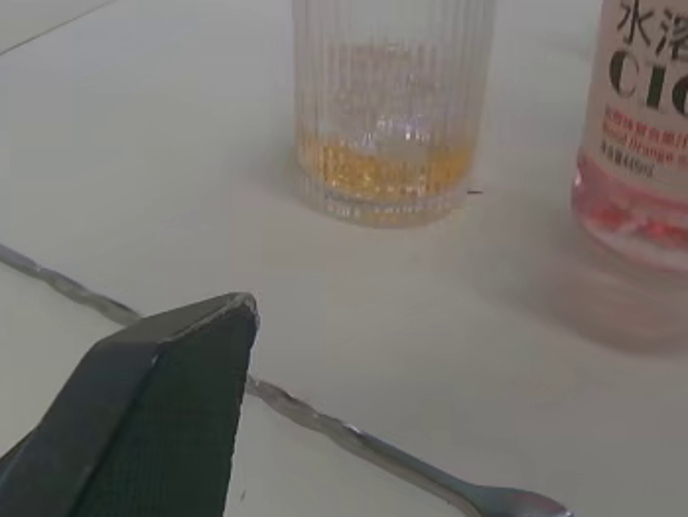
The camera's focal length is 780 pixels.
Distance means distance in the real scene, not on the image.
Q: How far off is the spot at pixel <501, 342> from the spot at pixel <627, 480>?
A: 5.7 cm.
Q: From where this photo was taken, how far away is the spot at pixel <229, 444>?
A: 9.3 cm.
Q: Find the depth of the spot at pixel <501, 342>.
A: 23.7 cm.
Q: Estimate the camera's range to the spot at pixel <659, 354>.
A: 23.1 cm.
Q: From the viewpoint of this shot, is the spot at pixel <458, 373> under 47 cm away? (yes/no)
A: Yes.
Q: What's the distance to the spot at pixel <519, 269> from the camera position?
A: 26.4 cm.
Q: camera to the spot at pixel <582, 411> distance pls
A: 21.6 cm.
